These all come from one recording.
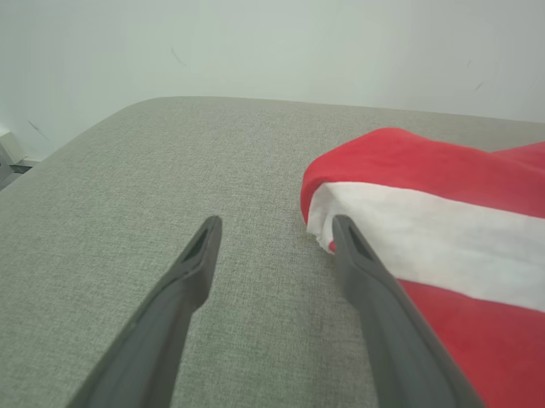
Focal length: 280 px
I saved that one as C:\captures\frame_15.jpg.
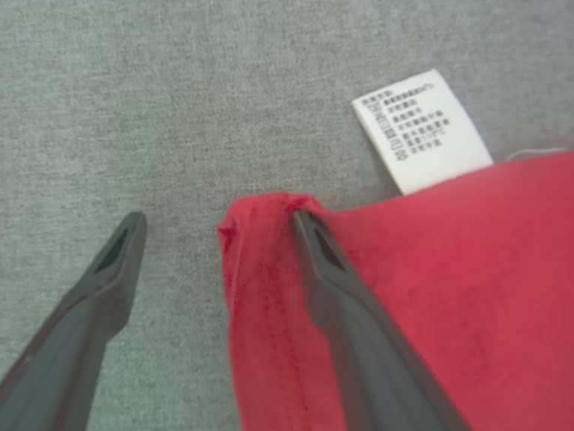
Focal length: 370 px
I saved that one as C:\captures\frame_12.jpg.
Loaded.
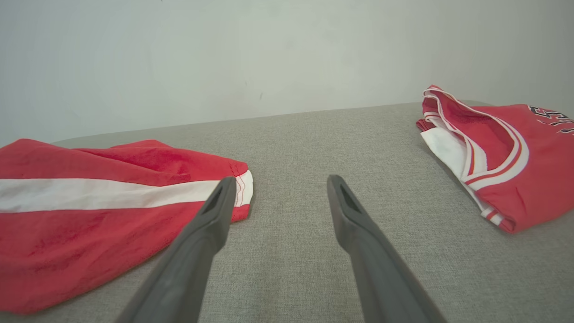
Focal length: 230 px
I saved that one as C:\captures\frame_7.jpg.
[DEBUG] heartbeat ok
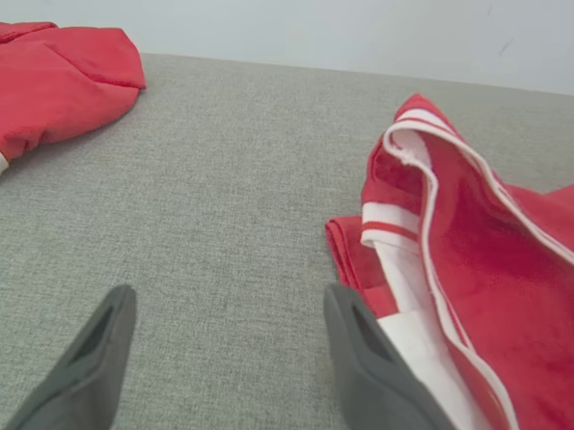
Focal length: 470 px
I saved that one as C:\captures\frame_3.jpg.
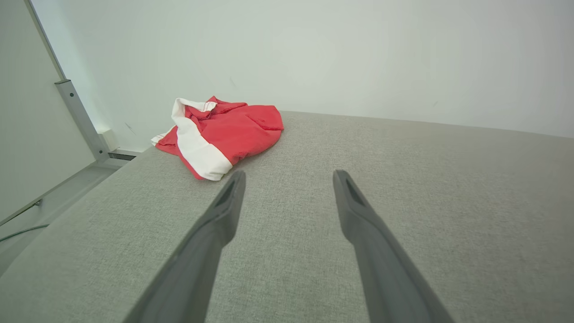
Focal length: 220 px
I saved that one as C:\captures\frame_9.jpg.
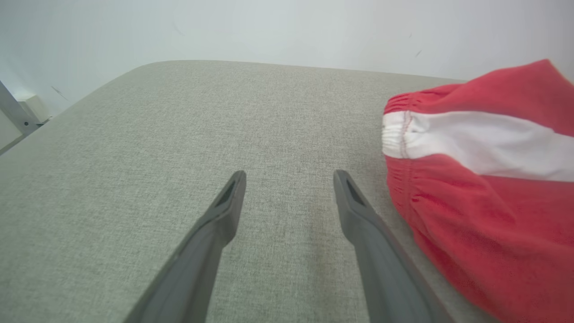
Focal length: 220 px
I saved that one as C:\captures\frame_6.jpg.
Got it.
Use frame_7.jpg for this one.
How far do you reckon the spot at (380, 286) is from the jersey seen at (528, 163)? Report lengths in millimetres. The distance separating the spot at (380, 286) and the jersey seen at (528, 163) is roughly 247 mm.
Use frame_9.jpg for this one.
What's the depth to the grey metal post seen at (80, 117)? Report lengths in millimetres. The grey metal post seen at (80, 117) appears at a camera distance of 727 mm.
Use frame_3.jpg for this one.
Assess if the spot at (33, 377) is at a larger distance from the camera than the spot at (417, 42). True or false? false
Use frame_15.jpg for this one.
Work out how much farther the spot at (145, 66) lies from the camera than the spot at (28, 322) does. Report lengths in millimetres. Along the optical axis, the spot at (145, 66) is offset behind the spot at (28, 322) by 433 mm.
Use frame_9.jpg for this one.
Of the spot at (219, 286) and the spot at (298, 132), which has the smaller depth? Checking the spot at (219, 286) against the spot at (298, 132), the one with less depth is the spot at (219, 286).
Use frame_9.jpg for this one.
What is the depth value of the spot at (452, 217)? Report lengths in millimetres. Relative to the camera, the spot at (452, 217) sits at a depth of 221 mm.
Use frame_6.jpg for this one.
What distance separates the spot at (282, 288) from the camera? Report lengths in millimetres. The spot at (282, 288) appears at a camera distance of 127 mm.
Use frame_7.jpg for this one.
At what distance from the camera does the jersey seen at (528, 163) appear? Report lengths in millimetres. Relative to the camera, the jersey seen at (528, 163) sits at a depth of 201 mm.
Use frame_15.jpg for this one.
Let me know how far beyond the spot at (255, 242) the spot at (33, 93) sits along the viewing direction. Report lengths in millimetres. The extra depth of the spot at (33, 93) over the spot at (255, 242) is 487 mm.
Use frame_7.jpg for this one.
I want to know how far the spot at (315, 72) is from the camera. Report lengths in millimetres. From the lens, the spot at (315, 72) is about 580 mm away.
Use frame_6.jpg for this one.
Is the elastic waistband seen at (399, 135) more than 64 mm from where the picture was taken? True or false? true
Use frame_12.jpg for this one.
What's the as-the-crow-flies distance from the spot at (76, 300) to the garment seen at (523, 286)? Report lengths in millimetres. The direct distance between the spot at (76, 300) and the garment seen at (523, 286) works out to 120 mm.
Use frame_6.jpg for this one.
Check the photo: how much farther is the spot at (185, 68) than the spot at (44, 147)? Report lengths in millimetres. Along the optical axis, the spot at (185, 68) is offset behind the spot at (44, 147) by 146 mm.
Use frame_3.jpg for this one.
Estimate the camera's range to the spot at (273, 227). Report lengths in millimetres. The image puts the spot at (273, 227) at a depth of 231 mm.
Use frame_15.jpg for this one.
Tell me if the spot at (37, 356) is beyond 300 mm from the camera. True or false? false
